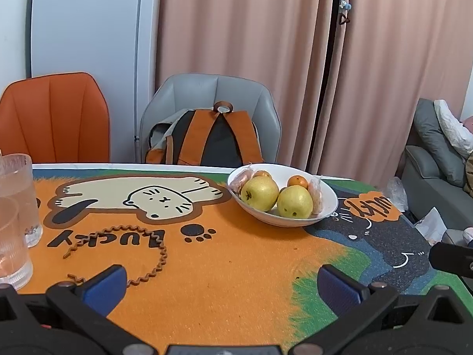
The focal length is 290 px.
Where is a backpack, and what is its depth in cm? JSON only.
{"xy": [205, 137], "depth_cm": 88.0}
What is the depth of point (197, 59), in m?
1.507
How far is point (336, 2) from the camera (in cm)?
135.7
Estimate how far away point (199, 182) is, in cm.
59.6
